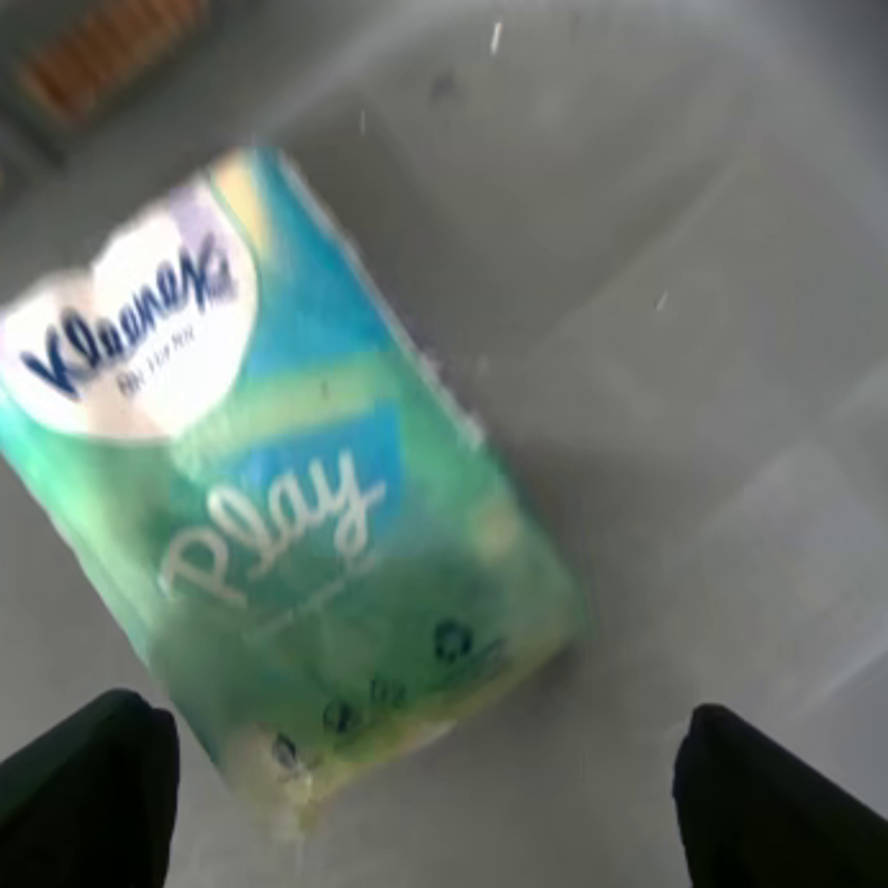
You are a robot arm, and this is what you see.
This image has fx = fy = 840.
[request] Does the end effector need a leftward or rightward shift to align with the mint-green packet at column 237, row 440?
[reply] left
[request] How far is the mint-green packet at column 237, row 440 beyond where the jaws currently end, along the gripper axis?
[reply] approx. 19 millimeters
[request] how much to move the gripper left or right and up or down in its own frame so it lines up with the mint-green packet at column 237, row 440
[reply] left: 21 millimeters / up: 29 millimeters
